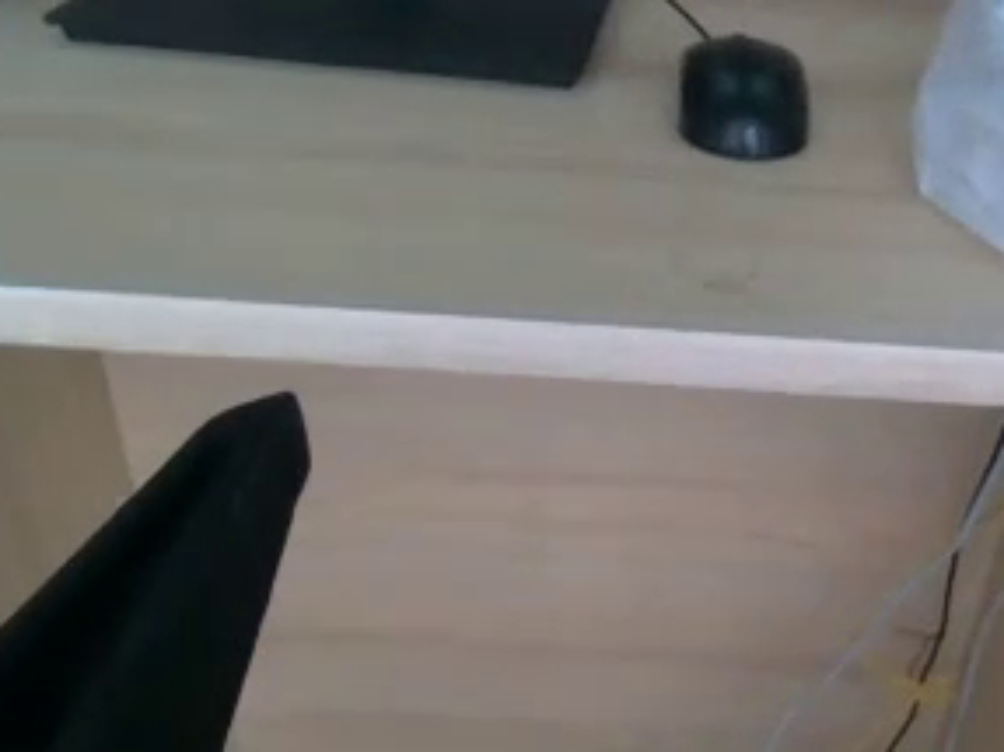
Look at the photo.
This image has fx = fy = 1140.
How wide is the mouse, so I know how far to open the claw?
~48 mm
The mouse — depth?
~441 mm
